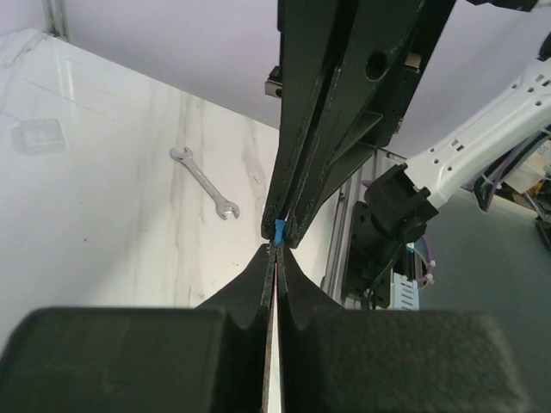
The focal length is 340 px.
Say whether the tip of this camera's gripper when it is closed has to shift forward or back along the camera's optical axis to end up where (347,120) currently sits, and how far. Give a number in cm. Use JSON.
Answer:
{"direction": "back", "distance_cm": 2.1}

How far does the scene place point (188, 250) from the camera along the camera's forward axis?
0.443 m

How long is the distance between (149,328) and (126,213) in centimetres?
46.2

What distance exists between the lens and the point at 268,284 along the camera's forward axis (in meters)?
0.098

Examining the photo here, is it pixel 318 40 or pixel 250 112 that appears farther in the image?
pixel 250 112

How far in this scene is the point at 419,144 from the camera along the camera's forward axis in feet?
2.393

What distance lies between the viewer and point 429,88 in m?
0.647

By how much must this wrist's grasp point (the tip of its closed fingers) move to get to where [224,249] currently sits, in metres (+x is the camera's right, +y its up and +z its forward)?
(-0.064, -0.039, 0.310)

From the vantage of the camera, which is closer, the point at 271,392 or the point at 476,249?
the point at 271,392

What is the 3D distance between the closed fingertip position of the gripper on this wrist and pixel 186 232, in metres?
0.334

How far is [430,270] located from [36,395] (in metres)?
0.571

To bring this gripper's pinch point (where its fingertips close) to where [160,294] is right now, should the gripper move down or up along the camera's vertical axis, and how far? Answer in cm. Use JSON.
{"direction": "down", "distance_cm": 8.4}

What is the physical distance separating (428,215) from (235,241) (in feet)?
0.840

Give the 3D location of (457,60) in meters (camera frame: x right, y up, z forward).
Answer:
(0.329, 0.266, 0.602)

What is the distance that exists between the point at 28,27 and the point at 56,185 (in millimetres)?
463

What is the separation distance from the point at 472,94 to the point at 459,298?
1.258 feet

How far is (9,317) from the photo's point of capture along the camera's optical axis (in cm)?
33.3

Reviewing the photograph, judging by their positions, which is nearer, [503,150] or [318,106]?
[318,106]

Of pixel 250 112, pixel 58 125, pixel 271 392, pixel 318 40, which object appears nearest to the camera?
pixel 271 392

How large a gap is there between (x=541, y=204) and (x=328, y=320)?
0.867m

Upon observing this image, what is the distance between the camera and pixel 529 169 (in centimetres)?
62.2

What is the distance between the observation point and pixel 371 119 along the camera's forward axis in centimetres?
16.7

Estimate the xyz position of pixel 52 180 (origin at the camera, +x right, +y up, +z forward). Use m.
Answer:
(-0.305, 0.038, 0.455)

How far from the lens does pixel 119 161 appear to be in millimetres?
514

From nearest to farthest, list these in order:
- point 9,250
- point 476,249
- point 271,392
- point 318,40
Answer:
point 271,392 → point 318,40 → point 9,250 → point 476,249

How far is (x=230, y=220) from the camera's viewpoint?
49.8 centimetres

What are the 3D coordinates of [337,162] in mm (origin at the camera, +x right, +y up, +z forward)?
(33, 24, 176)
